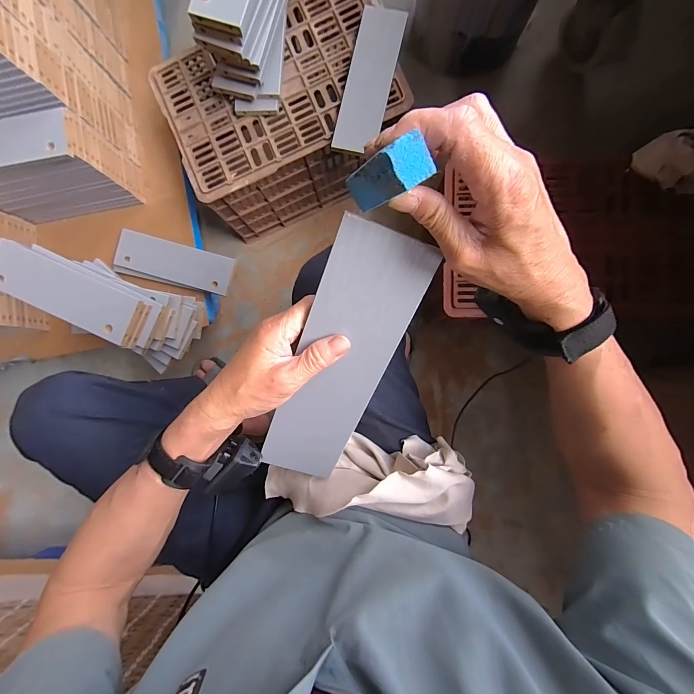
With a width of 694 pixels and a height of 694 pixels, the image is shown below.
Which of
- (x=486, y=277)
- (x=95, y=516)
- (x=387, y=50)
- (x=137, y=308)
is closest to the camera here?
(x=486, y=277)

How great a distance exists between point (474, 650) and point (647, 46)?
4.093ft

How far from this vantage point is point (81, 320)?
1.723 feet

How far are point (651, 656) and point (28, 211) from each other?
1.125m

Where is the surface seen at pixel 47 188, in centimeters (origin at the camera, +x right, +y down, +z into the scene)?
(-61.2, -32.3, 65.6)

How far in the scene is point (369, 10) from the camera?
1.884 ft

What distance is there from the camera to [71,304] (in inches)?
20.70

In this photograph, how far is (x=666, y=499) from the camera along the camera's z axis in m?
0.259

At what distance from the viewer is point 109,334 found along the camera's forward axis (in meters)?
0.518

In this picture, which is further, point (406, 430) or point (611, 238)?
point (611, 238)

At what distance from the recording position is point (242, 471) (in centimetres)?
32.1

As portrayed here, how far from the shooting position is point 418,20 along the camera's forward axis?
0.749 meters

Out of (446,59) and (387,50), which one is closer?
(387,50)

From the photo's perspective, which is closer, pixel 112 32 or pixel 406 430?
pixel 406 430

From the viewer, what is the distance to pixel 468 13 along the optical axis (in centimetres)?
64.9

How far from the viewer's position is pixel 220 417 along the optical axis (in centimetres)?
27.7

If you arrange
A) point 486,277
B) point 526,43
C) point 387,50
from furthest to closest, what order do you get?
point 526,43, point 387,50, point 486,277

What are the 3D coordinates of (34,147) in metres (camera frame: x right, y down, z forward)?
(-0.533, -0.340, 0.549)

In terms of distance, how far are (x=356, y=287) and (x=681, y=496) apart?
0.316 m

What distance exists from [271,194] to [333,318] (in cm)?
55.4

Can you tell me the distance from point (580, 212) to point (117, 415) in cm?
78.9

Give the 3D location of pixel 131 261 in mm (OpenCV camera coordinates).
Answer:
(-477, -189, 709)

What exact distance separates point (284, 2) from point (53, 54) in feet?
1.298
